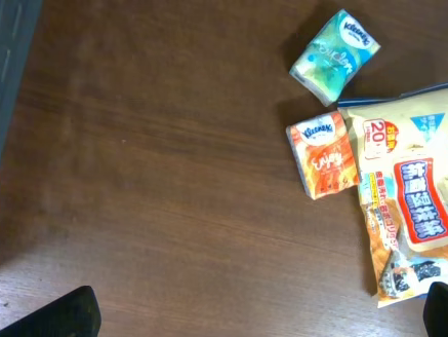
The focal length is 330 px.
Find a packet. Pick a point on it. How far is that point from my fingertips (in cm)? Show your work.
Where the fingertips would meet: pixel (261, 303), depth ~ 9.5 cm
Packet: pixel (341, 47), depth ~ 31.4 cm
Forward = object depth - fingertip depth = 31.4 - 9.5 = 21.9 cm
Right of the fingertips ~ 7.4 cm
Down from the fingertips ~ -16.4 cm
Distance = sqrt(forward**2 + right**2 + down**2) = sqrt(21.9**2 + 7.4**2 + (-16.4)**2) = 28.3 cm
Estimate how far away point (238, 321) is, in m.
0.35
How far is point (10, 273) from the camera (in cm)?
32.3
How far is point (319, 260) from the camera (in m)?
0.36
